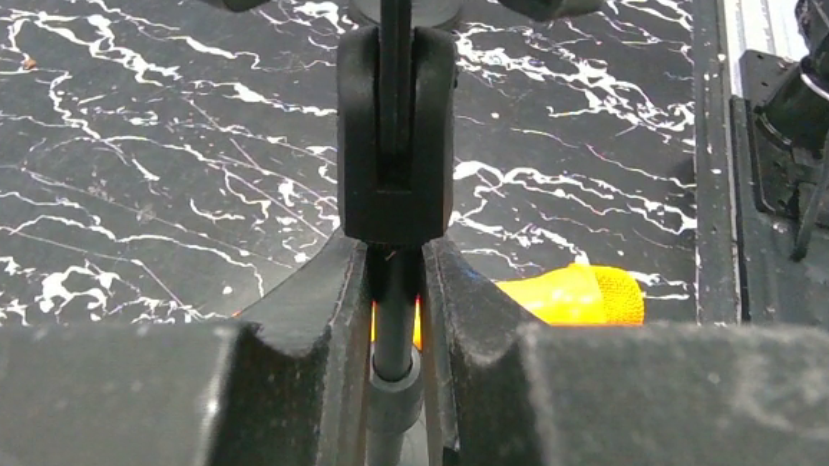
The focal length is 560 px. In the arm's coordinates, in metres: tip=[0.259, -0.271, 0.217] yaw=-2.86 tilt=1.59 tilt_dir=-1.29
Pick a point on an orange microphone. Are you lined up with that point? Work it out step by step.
Orange microphone: pixel (578, 294)
Going straight down, the gripper lands at: (366, 434)
Gap right in the image ≈ 0.113 m
Gap up in the image ≈ 0.063 m
Image right, in the arm's axes = (cos(yaw), sin(yaw)) = (cos(-2.86), sin(-2.86)) = (-0.961, -0.278)
Image up, in the arm's axes = (-sin(yaw), cos(yaw)) = (0.278, -0.961)
Move = gap right × image right + gap up × image up = 0.113 × (-0.961, -0.278) + 0.063 × (0.278, -0.961) = (-0.091, -0.092) m
New position = tip + move = (0.259, -0.271) + (-0.091, -0.092) = (0.168, -0.363) m
Length of the move = √((-0.091)² + (-0.092)²) = 0.129 m
Lined up (within 0.02 m)? 0.129 ≥ 0.02, so no
